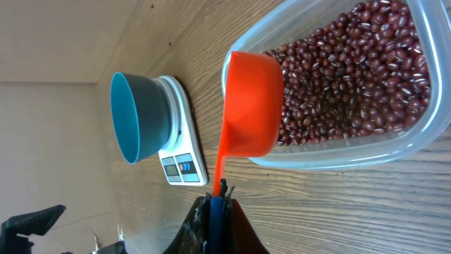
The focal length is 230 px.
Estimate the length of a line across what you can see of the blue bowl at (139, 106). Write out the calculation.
True span ~ 13.9 cm
Opposite edges: (134, 75), (147, 156)
Span in the image = sqrt((147 - 134)**2 + (156 - 75)**2) = 82 px
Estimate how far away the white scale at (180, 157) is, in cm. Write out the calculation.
True span ~ 21.4 cm
Opposite edges: (161, 76), (187, 185)
Span in the image = sqrt((187 - 161)**2 + (185 - 76)**2) = 112 px
Distance from the camera = focal length * true span / span in the image = 230 * 21.4 / 112 = 43.9 cm
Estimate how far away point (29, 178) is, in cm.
93.1
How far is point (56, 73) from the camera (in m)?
0.893
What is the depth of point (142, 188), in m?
0.728
